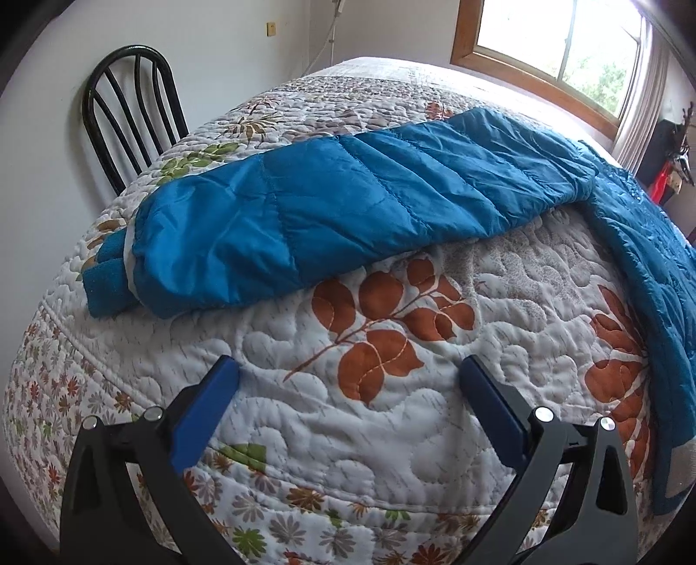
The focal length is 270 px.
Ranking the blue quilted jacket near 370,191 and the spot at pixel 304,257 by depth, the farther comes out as the blue quilted jacket near 370,191.
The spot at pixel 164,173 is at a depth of 20.4 cm.
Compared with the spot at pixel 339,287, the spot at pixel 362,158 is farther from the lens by 4.4 cm.
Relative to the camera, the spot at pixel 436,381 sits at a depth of 10.2 cm.
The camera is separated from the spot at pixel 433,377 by 10.2 cm.
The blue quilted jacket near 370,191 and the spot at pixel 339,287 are 5.8 cm apart.
